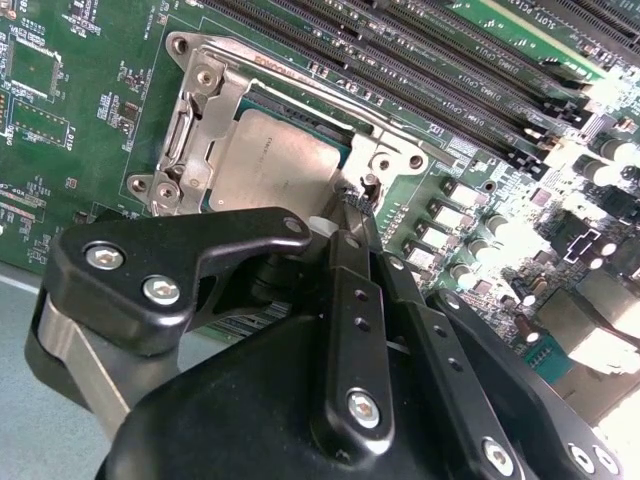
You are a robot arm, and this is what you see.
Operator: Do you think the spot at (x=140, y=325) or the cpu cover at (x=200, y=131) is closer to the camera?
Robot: The spot at (x=140, y=325)
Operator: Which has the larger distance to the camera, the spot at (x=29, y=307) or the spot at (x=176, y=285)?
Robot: The spot at (x=29, y=307)
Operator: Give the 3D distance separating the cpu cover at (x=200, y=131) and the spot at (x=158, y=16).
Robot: 1.5in
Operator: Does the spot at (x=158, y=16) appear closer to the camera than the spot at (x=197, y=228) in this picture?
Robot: No
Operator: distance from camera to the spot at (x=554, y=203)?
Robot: 6.3in
